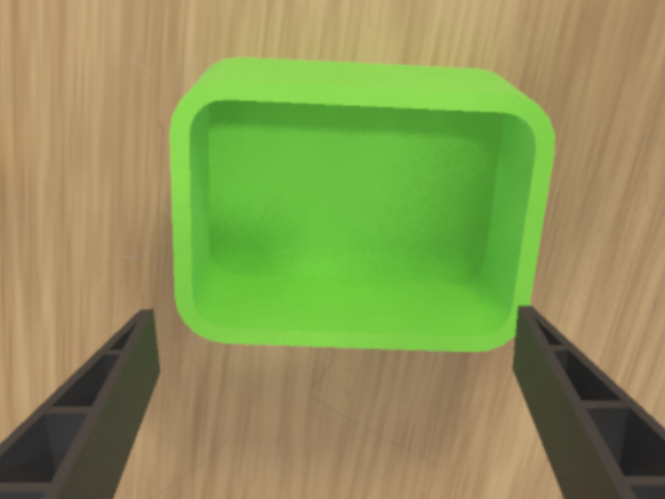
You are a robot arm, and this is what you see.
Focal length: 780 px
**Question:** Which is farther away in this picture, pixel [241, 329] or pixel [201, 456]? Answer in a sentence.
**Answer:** From the camera's viewpoint, the farther of pixel [241, 329] and pixel [201, 456] is pixel [201, 456].

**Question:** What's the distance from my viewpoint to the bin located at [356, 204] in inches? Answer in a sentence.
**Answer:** The bin located at [356, 204] appears at a camera distance of 13 inches.

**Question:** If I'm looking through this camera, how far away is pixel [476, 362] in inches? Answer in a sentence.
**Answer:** The estimated depth of pixel [476, 362] from the camera is 14 inches.

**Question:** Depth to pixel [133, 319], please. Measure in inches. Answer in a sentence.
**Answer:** The camera depth at pixel [133, 319] is 7 inches.

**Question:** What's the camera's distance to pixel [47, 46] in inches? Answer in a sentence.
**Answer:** Pixel [47, 46] has a depth from the camera of 12 inches.

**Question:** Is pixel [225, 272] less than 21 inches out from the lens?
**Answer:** yes

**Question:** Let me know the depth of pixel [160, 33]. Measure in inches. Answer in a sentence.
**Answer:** The distance from the camera to pixel [160, 33] comes out to 12 inches.

